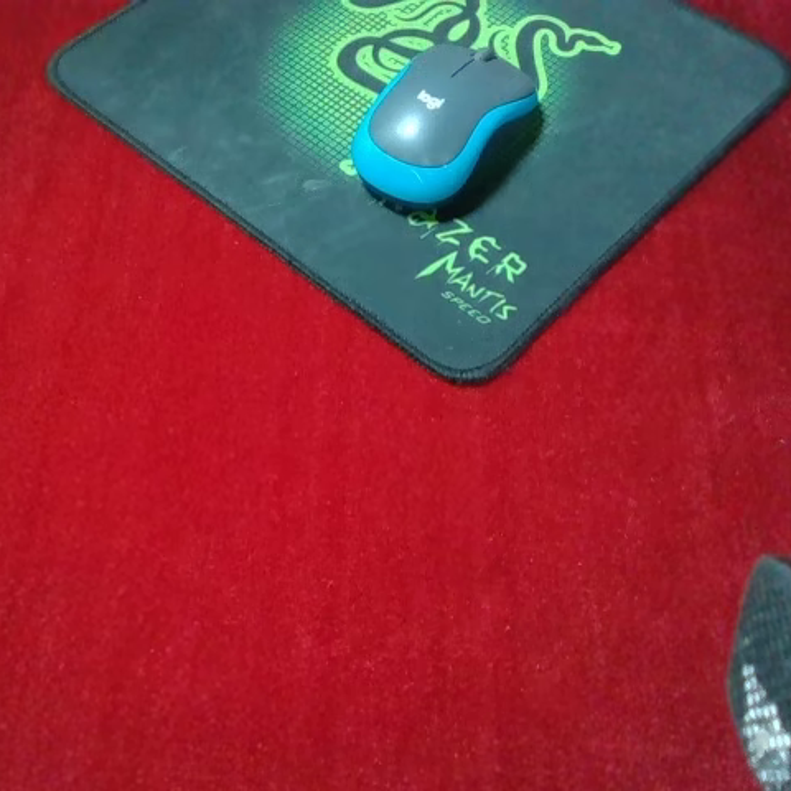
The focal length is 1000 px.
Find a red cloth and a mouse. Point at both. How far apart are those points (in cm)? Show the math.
Red cloth: at (190, 539), depth ≈ 36.9 cm
Mouse: at (421, 140), depth ≈ 41.9 cm
Gap in the image plane ≈ 18.4 cm
Depth gap = 41.9 - 36.9 = 5.0 cm
Total distance = sqrt(gap in the image plane^2 + depth gap^2) = sqrt(18.4^2 + 5.0^2) = 19.1 cm
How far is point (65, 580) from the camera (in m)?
0.364
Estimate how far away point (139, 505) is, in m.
0.378
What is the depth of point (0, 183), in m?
0.465
